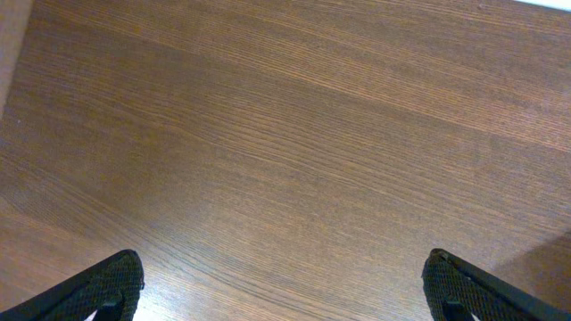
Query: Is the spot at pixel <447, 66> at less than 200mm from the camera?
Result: No
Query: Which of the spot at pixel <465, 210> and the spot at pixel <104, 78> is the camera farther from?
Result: Looks like the spot at pixel <104, 78>.
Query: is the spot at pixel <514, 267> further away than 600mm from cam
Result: No
